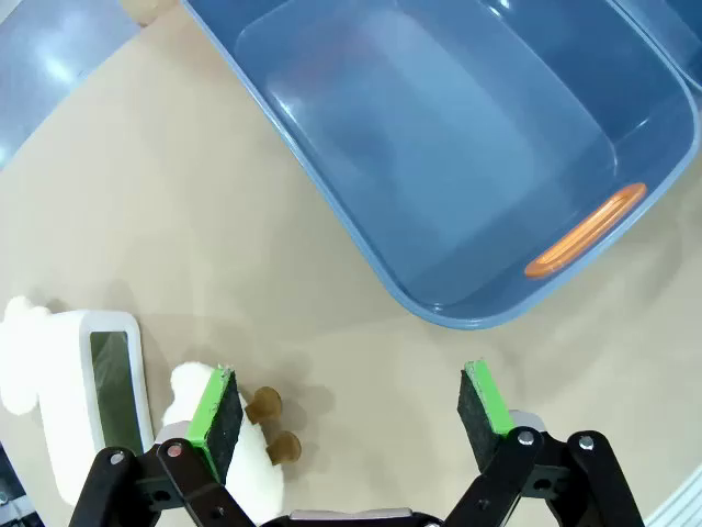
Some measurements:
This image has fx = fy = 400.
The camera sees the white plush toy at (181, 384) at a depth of 220 millimeters.
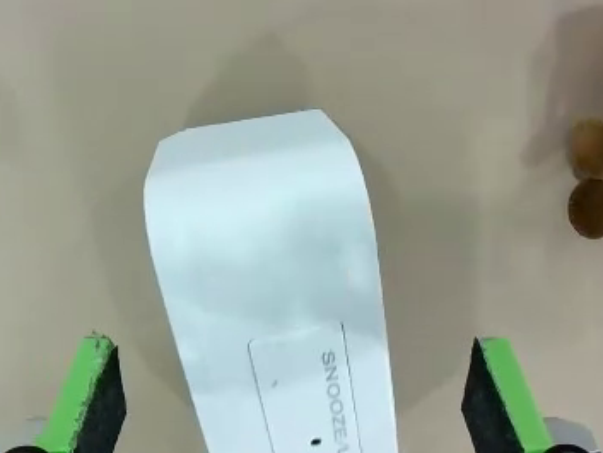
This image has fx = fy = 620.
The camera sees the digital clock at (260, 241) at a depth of 129 millimeters.
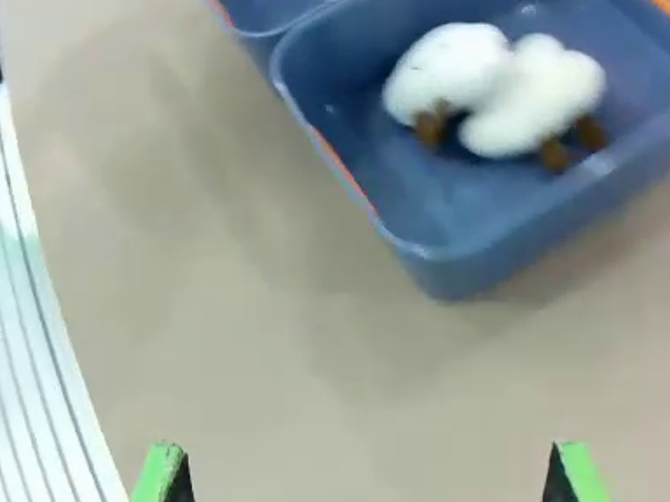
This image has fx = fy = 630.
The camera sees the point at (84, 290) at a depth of 481 millimeters.
